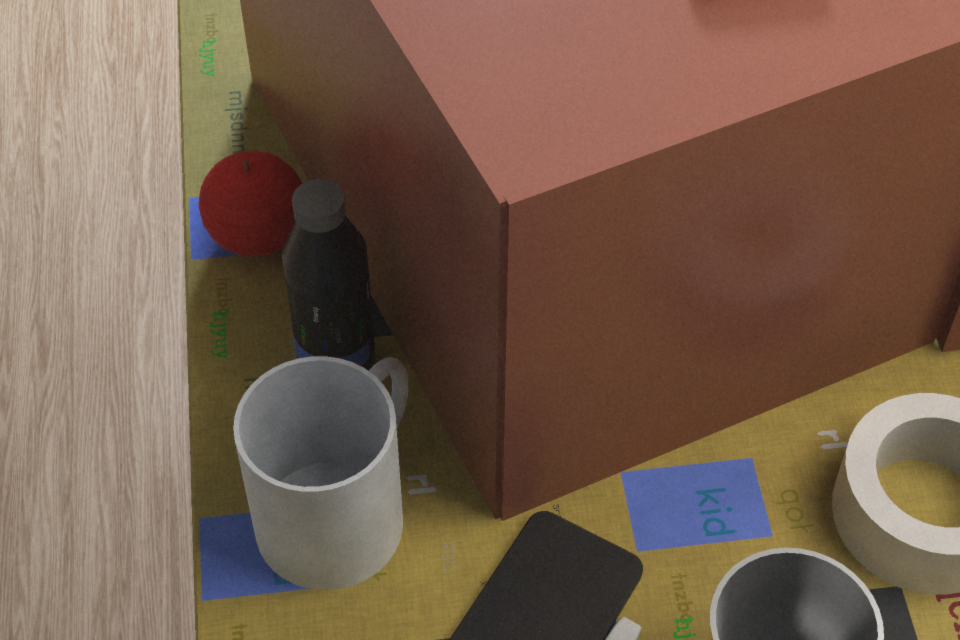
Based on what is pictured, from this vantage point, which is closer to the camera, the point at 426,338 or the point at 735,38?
the point at 735,38

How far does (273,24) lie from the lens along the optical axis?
1.114 meters

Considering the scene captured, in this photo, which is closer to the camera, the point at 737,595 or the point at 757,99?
the point at 757,99

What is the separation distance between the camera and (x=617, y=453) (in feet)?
3.362

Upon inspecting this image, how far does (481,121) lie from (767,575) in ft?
0.953

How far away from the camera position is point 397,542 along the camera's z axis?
3.315 ft

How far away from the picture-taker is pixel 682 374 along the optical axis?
0.987 m

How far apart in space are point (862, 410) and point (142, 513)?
0.970 meters

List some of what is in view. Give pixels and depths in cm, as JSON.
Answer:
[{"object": "mug", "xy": [321, 446], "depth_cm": 103.0}]

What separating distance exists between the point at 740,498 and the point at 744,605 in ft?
0.425

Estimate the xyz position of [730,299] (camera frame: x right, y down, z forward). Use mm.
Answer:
(141, -12, 947)

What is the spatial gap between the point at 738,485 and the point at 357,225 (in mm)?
295

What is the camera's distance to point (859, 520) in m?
0.984

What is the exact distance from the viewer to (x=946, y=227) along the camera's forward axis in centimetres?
99.6

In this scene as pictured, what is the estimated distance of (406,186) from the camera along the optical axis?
94.0cm

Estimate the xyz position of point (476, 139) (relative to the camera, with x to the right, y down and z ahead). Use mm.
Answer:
(-2, -87, 815)

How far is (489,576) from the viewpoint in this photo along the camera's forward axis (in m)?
1.002

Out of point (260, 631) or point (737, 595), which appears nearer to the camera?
point (737, 595)
